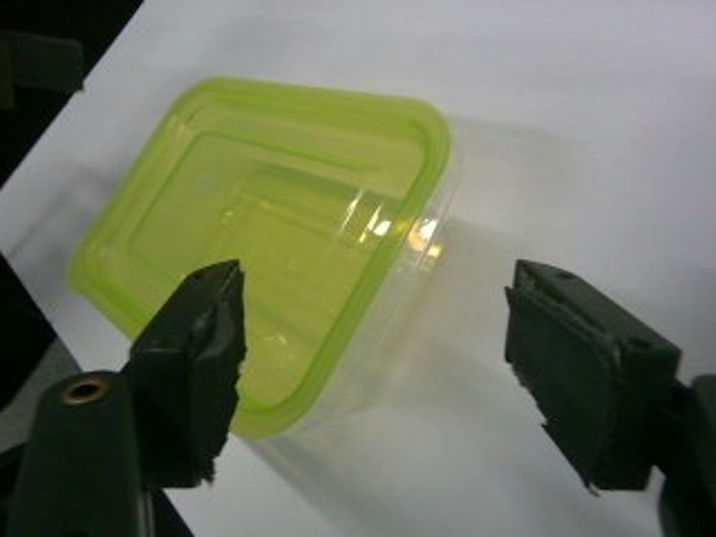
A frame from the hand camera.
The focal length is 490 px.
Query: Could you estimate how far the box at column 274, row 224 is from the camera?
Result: 0.224 meters.
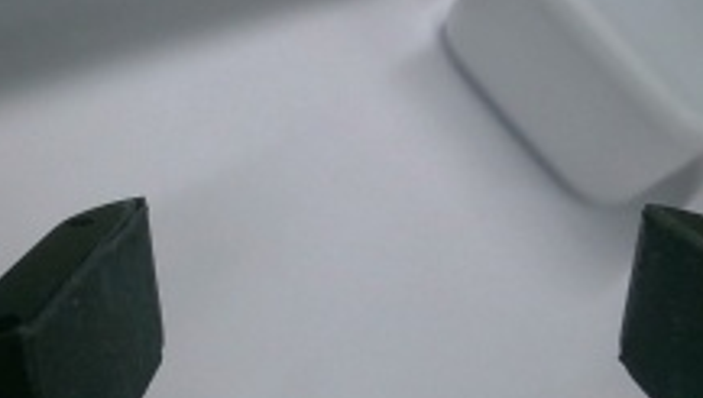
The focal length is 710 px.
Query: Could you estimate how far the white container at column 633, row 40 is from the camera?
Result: 0.260 meters.
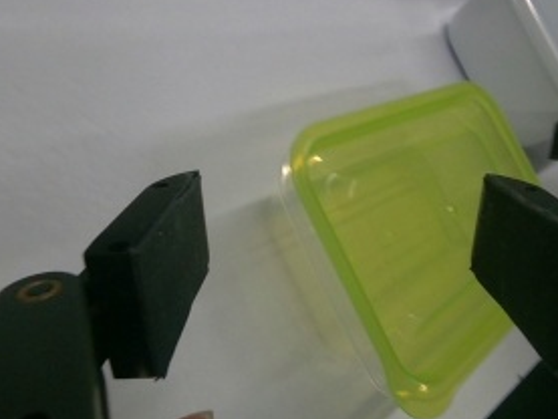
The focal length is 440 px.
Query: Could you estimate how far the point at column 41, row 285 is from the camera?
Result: 0.075 meters.
